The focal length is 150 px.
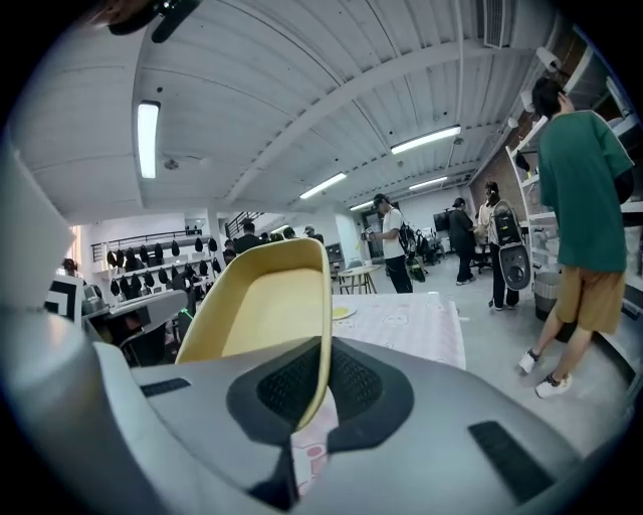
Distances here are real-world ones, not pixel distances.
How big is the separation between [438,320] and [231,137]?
284.6cm

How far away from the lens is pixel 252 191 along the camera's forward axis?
3457 mm

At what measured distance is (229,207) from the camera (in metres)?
3.40

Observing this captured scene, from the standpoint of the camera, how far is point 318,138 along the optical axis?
2.15 meters

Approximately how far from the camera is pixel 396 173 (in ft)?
12.87

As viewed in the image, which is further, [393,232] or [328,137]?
[328,137]

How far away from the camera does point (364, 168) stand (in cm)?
337.9

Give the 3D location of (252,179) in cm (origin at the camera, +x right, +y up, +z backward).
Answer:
(-140.9, 162.6, -263.7)

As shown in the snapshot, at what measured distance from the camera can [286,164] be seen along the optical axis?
2.72m

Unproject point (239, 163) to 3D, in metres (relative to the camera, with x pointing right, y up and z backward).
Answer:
(-1.512, 1.763, -2.247)

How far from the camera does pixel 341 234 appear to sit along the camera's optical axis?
5177 mm

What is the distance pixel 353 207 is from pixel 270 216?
10.043ft

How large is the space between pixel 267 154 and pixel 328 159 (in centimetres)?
132.7

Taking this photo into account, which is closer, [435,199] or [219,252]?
[219,252]

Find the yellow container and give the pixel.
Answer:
(256, 312)

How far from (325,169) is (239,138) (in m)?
2.05

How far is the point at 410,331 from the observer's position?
394mm

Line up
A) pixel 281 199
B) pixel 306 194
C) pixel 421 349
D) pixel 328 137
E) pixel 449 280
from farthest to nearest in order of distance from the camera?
pixel 281 199
pixel 306 194
pixel 449 280
pixel 328 137
pixel 421 349
